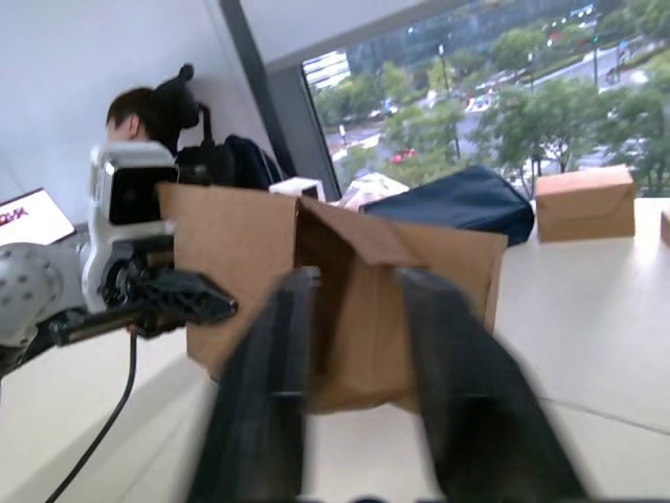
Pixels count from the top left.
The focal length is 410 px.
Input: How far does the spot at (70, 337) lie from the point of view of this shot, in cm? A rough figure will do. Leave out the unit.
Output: 20
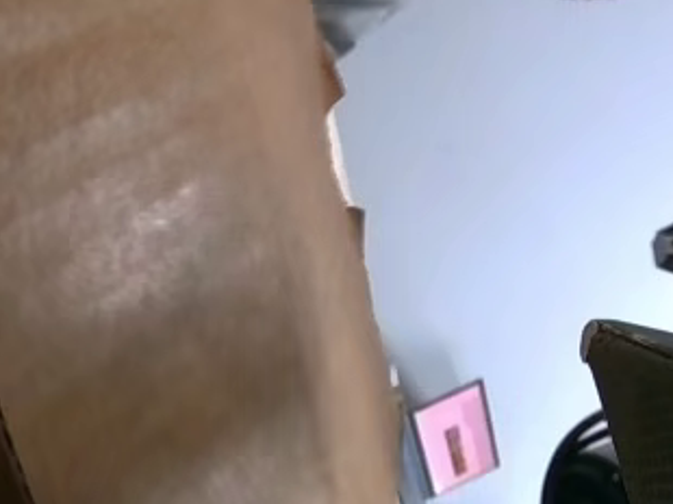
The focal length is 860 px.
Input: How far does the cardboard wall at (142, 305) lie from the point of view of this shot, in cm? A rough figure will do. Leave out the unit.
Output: 8
